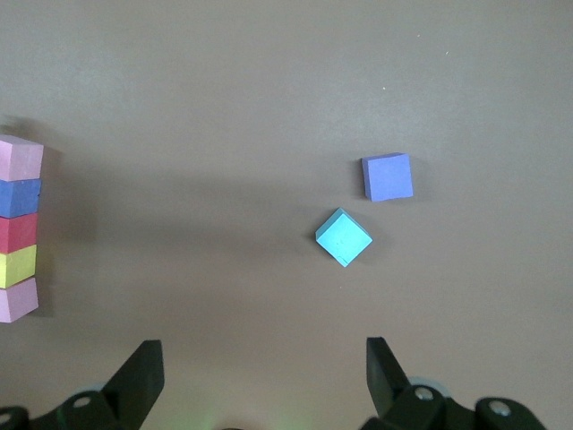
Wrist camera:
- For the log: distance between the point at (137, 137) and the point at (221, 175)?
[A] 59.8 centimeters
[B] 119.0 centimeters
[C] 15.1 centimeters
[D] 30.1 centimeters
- [C]
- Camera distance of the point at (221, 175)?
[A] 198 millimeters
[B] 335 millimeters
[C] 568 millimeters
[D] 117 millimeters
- [C]
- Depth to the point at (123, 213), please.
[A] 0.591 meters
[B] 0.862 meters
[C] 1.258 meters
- [A]
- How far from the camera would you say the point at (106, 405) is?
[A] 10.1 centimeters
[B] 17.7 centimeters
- [A]
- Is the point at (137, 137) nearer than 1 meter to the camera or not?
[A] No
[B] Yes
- [B]
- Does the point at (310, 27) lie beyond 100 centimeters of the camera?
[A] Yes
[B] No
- [B]
